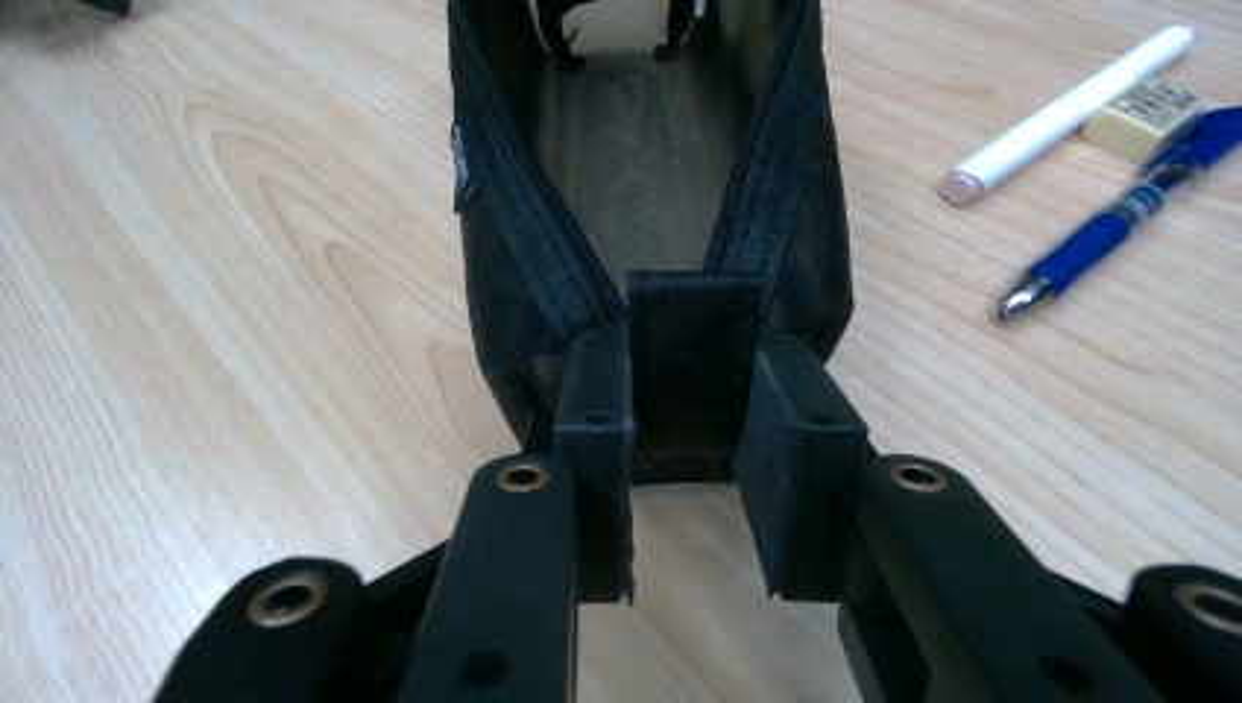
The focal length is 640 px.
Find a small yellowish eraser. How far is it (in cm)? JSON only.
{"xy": [1135, 124], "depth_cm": 21.3}
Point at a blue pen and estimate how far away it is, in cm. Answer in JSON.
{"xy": [1208, 130], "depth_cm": 21.5}
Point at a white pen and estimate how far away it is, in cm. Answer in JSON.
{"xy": [1041, 130], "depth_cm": 21.5}
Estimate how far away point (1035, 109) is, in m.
0.239
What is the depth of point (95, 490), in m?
0.160
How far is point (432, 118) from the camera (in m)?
0.249
